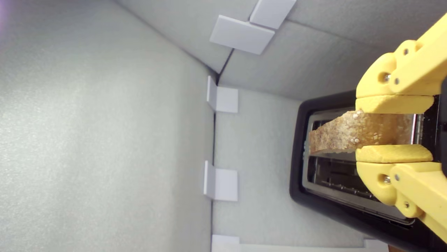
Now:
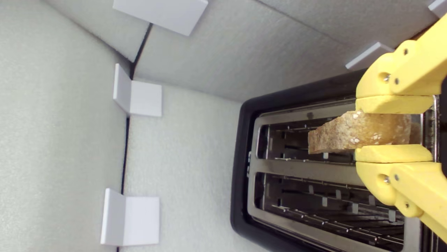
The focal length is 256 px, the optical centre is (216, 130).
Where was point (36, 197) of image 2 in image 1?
[173, 161]
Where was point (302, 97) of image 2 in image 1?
[345, 101]
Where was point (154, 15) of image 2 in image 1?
[236, 43]
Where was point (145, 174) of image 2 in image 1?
[227, 154]
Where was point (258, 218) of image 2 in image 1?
[310, 189]
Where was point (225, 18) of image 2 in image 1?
[288, 41]
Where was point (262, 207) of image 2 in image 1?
[313, 181]
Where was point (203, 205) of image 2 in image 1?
[268, 179]
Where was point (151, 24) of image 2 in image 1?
[233, 49]
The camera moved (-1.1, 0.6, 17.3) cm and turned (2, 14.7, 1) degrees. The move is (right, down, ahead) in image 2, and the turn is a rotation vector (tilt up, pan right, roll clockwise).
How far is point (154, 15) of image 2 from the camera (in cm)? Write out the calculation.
Match in image 1: (236, 43)
Lens distortion: small
Corrected for the turn = (236, 43) rotated by (-2, -14.7, -1) degrees = (168, 52)
Disparity in y = 52 − 15 = 37 px
Pixels from centre = 52 − 130 = -78 px
Depth = (focal length × move down − pixels from centre × move ahead) / disparity = (256 × 0.6 − (-78) × 17.3) / 37 = (153.6 − (-1349.4)) / 37 = 1503 / 37 = 40.6 cm
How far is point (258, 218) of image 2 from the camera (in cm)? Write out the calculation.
Match in image 1: (310, 189)
Lens distortion: small
Corrected for the turn = (310, 189) rotated by (-2, -14.7, -1) degrees = (242, 194)
Disparity in y = 194 − 218 = -24 px
Pixels from centre = 194 − 130 = 64 px
Depth = (focal length × move down − pixels from centre × move ahead) / disparity = (256 × 0.6 − 64 × 17.3) / (-24) = (153.6 − 1107.2) / (-24) = -953.6 / (-24) = 39.7 cm
